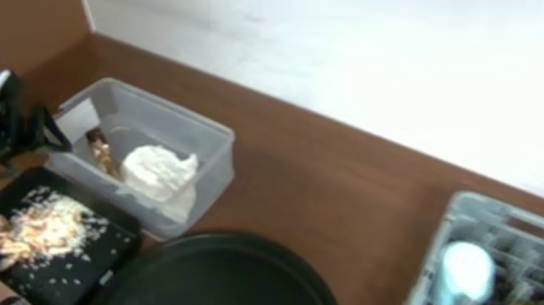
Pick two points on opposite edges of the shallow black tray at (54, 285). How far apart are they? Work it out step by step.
True size ≈ 19.6 cm
Edge pixels: (9, 286), (83, 188)
Apparent size = sqrt((83 - 9)^2 + (286 - 188)^2) = 123 px
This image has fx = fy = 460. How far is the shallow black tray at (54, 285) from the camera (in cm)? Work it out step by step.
Depth = focal length * true size / apparent size = 460 * 19.6 / 123 = 73.3 cm
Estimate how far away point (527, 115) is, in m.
0.691
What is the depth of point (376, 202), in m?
0.776
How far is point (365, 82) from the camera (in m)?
0.827
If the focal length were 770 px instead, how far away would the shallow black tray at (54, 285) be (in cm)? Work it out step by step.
Depth = focal length * true size / apparent size = 770 * 19.6 / 123 = 122.7 cm
